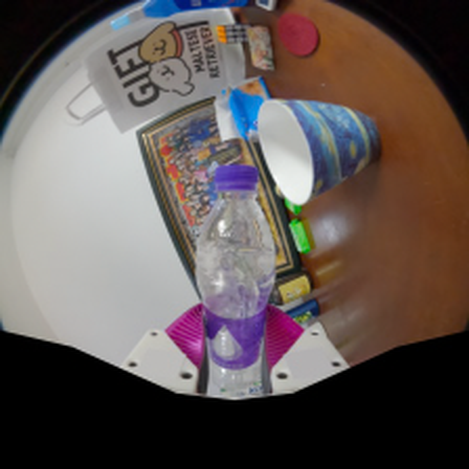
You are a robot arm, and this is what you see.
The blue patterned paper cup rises 11.0 cm from the work surface.
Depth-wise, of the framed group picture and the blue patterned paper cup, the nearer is the blue patterned paper cup.
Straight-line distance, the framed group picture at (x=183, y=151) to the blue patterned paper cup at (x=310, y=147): 47.7 cm.
